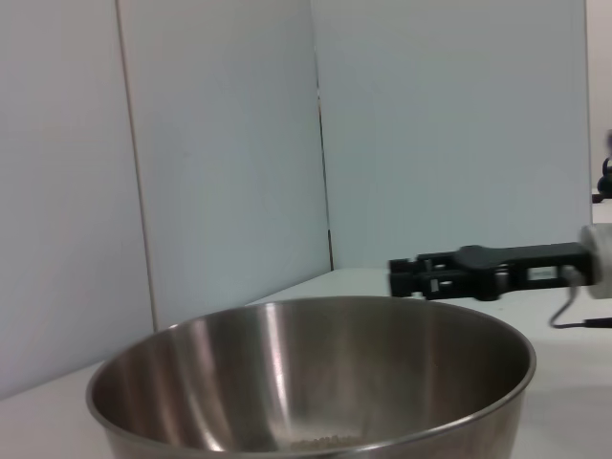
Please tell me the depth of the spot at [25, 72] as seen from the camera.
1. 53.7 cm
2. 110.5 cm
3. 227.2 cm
1

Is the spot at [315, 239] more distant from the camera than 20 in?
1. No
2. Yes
2

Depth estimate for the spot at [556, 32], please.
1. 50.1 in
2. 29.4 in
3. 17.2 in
2

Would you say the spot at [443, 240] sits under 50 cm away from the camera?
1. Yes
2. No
2

